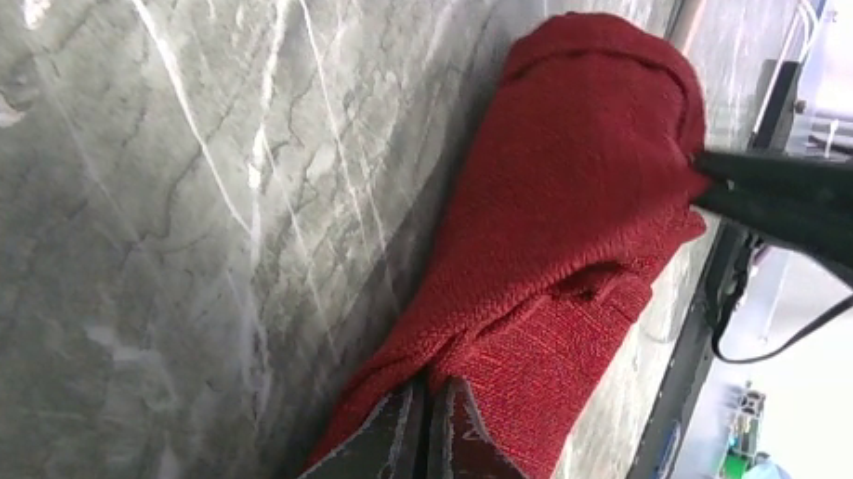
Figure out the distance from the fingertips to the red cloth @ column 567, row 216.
approximately 45mm
